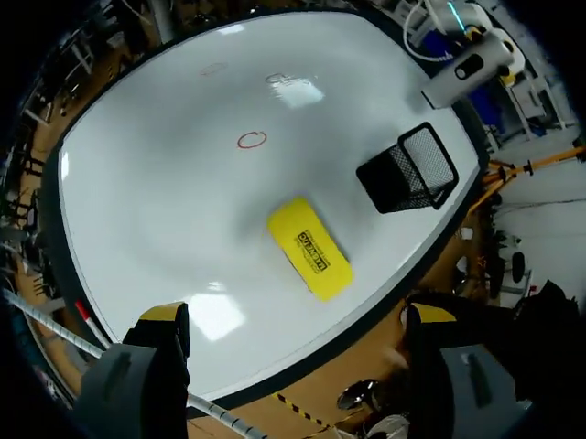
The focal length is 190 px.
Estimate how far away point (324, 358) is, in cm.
21.6
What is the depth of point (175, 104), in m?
0.198
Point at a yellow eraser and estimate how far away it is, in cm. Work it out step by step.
Location: (296, 228)
Opposite edges: (291, 262), (330, 236)
Size in the image = √((330 − 291)² + (262 − 236)²) = 47 px
Real size ≈ 4.9 cm
Distance from the camera = focal length × real size ÷ size in the image = 190 × 4.9 ÷ 47 = 19.8 cm
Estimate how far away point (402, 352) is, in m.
1.073
